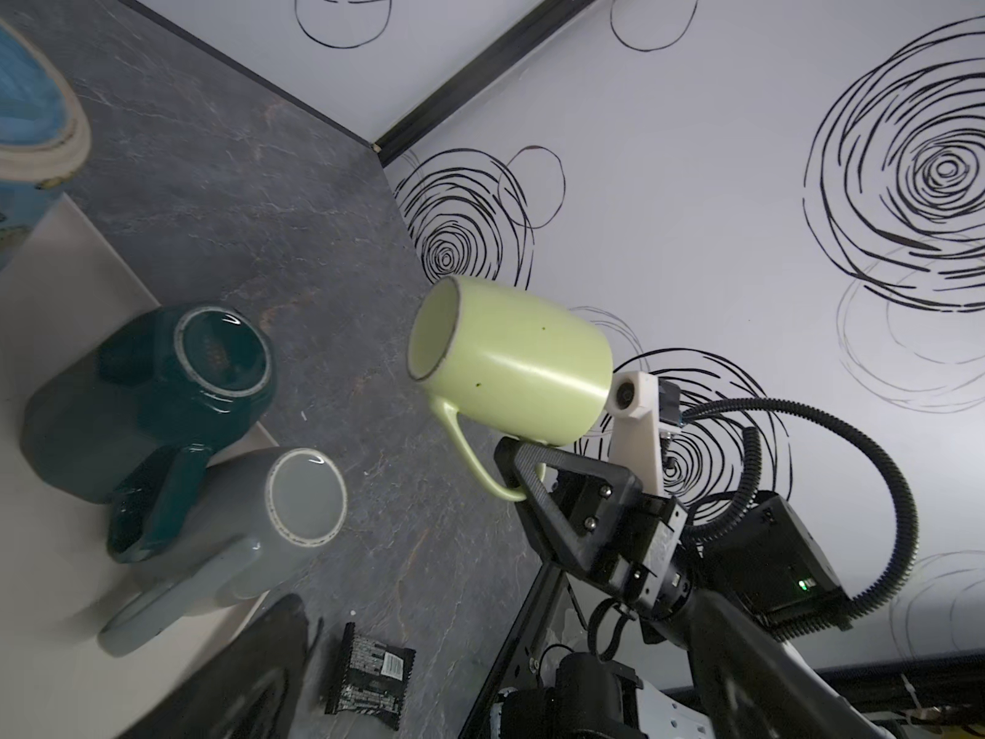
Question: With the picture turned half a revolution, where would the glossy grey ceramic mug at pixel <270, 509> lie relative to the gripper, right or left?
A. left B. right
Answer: B

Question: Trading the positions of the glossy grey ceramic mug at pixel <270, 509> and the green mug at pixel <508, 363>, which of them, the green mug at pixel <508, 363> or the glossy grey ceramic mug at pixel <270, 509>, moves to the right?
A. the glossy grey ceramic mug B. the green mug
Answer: A

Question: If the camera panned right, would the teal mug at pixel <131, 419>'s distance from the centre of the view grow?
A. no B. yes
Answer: B

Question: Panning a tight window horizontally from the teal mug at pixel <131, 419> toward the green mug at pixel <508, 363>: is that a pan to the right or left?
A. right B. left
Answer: A

